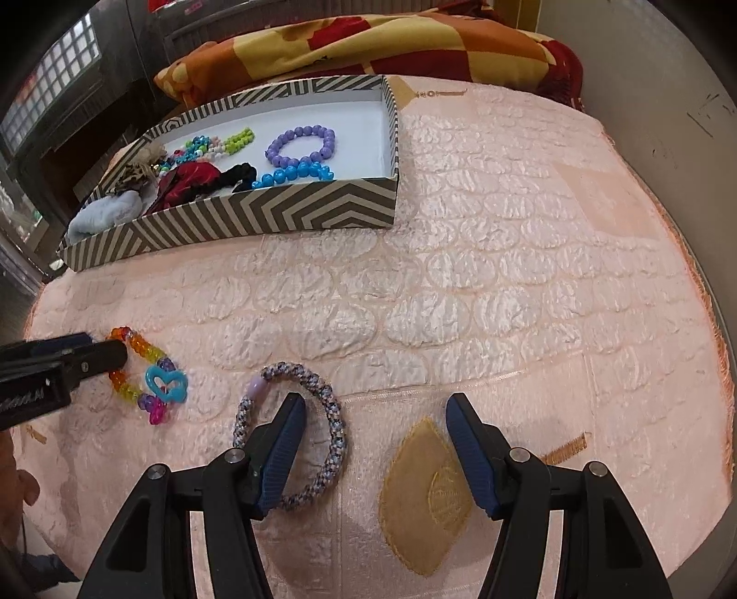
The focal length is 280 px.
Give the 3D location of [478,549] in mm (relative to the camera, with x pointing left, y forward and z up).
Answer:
(-46, 88, -96)

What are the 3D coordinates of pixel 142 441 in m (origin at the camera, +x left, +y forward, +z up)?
(0.124, 0.107, -0.062)

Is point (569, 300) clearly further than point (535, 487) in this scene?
Yes

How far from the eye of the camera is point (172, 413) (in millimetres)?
114

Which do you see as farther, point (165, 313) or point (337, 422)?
point (165, 313)

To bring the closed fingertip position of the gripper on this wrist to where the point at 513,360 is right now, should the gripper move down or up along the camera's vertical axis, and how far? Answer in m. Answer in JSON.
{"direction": "up", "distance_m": 0.020}

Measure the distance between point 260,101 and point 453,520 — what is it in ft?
1.334

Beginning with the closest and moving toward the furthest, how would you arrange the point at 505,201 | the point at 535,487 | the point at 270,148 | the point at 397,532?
the point at 535,487
the point at 397,532
the point at 505,201
the point at 270,148

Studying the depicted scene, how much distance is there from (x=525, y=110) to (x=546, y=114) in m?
0.036

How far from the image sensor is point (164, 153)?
22.0 centimetres

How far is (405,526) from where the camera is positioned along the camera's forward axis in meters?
0.095

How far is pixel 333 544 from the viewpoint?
3.62 inches

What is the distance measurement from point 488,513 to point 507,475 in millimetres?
13

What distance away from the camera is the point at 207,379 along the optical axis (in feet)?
0.404

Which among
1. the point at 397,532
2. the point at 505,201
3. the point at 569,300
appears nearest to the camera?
the point at 397,532

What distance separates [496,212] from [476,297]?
75 mm

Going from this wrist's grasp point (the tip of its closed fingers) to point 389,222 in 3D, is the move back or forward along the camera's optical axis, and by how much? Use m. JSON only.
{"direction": "forward", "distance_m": 0.026}

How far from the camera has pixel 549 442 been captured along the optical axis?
0.348 ft

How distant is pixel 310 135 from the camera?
21.3 centimetres

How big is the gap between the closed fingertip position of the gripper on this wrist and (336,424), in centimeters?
2.4

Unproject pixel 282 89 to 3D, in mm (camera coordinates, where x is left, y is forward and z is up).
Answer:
(101, 227, 268)

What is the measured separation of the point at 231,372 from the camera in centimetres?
12.5

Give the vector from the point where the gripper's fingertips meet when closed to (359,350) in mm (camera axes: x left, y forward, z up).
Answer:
(7, 0, 25)

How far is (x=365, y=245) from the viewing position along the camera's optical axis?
0.509 ft

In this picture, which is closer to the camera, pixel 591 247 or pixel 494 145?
pixel 591 247

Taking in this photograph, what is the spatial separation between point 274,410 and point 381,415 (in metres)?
0.047

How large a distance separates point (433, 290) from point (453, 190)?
0.089 metres
